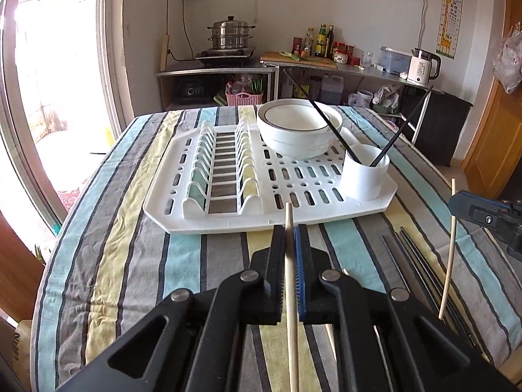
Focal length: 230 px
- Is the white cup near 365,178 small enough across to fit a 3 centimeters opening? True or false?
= False
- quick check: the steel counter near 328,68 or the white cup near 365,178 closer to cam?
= white cup
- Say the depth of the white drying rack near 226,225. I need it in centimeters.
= 26.4
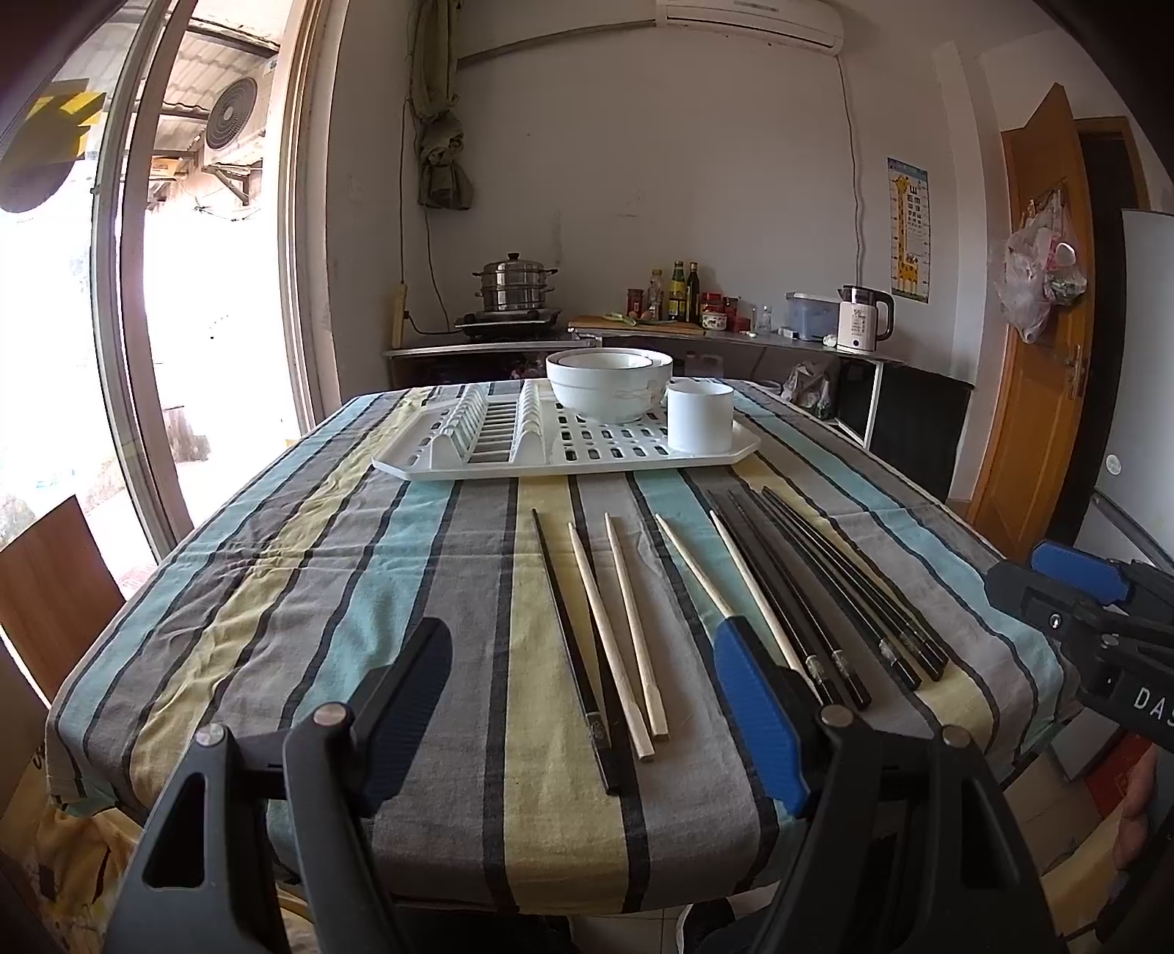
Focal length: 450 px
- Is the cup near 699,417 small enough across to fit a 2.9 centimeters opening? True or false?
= False
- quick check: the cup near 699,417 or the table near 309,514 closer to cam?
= table
